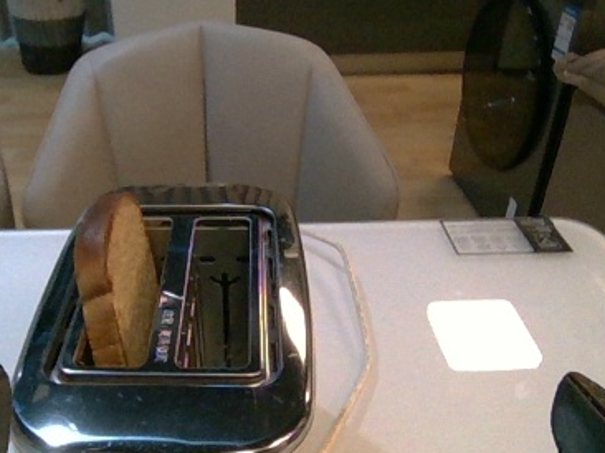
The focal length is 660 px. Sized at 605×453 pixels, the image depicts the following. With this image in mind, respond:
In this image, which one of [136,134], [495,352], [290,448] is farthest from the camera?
[136,134]

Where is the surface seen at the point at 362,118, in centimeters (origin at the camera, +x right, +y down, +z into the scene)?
(8.0, -14.8, 92.1)

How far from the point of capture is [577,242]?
0.806 meters

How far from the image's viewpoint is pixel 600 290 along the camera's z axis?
2.391ft

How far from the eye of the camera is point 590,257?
2.563 feet

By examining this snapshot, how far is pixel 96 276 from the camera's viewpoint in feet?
1.098

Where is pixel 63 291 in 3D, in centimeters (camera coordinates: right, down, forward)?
(-13.8, 3.8, 36.7)

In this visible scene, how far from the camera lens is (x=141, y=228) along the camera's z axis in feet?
1.338

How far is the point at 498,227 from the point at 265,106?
0.351m

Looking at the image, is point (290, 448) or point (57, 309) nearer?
point (290, 448)

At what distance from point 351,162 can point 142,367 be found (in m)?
0.615

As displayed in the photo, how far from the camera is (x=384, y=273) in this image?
2.384 ft

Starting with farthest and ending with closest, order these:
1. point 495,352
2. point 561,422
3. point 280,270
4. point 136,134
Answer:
point 136,134 > point 495,352 > point 280,270 > point 561,422

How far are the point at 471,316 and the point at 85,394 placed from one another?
0.464 m

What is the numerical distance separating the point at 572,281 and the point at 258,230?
1.451 feet

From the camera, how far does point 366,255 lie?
757mm

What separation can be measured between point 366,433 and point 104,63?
61.3 centimetres

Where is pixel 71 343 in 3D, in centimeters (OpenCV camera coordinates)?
(-12.1, 6.1, 33.3)

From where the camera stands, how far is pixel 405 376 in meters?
0.595

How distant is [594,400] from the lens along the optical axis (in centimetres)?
9.6

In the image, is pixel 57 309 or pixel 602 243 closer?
pixel 57 309

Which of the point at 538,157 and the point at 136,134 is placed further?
the point at 538,157

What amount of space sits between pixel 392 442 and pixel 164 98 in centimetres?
58.5
